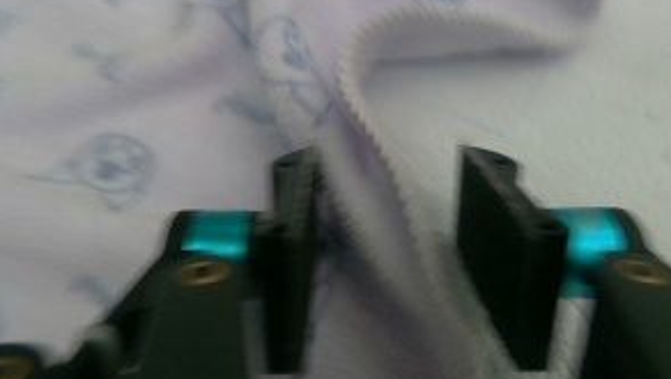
Give me the depth of the raised hem located at (391, 182). No need to be exact.

10 cm.

At what distance from the camera does the point at (329, 106) appear? No need to be exact.

12 cm.

What's the z-distance of the point at (63, 269) from the camera? No need to be exact.

11 cm.

What depth does the camera see the point at (642, 191) at? No need to be exact.

11 cm.

Compute the norm of the vector from the raised hem located at (391, 182) to the point at (283, 302). No need to be exact.

3 cm.

What's the range from the camera to the point at (283, 302)? No need to be exact.

8 cm.

